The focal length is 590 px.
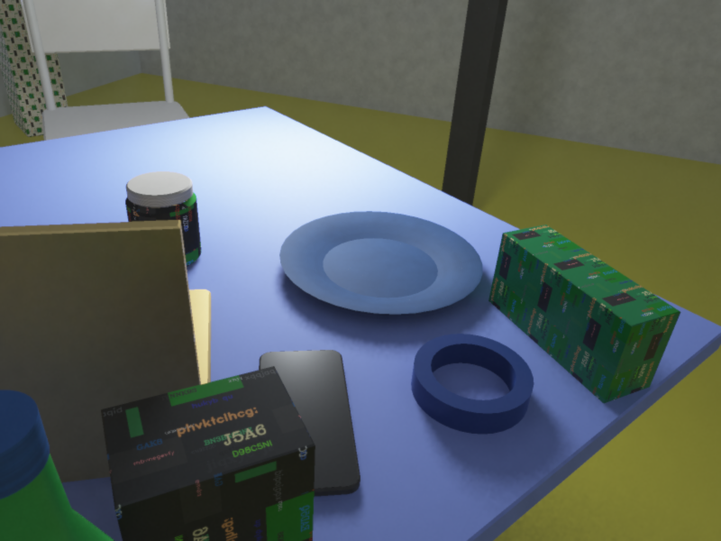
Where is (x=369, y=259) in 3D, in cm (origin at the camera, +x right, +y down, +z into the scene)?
(1.1, -1.4, 72.7)

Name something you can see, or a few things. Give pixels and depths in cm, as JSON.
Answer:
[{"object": "plate", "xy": [381, 262], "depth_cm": 72.1}, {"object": "box", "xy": [581, 311], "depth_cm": 53.9}]

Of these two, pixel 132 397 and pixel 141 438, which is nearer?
pixel 141 438

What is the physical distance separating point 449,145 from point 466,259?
169.6 centimetres

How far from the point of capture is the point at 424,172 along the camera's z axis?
2899mm

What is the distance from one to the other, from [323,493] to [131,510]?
0.20 m

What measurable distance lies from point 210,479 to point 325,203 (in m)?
0.63

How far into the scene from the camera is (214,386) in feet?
1.04

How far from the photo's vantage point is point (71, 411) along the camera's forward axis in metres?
0.39

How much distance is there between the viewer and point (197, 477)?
0.878ft

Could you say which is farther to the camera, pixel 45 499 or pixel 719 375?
pixel 719 375

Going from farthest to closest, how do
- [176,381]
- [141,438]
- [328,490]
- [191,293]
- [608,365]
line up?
[191,293]
[608,365]
[328,490]
[176,381]
[141,438]

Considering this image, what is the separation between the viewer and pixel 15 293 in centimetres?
32.1

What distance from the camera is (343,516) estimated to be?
1.380 ft

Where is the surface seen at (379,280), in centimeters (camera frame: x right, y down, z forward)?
(2.3, 1.2, 68.5)

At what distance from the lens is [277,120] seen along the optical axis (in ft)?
3.90

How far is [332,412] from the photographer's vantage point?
0.49m
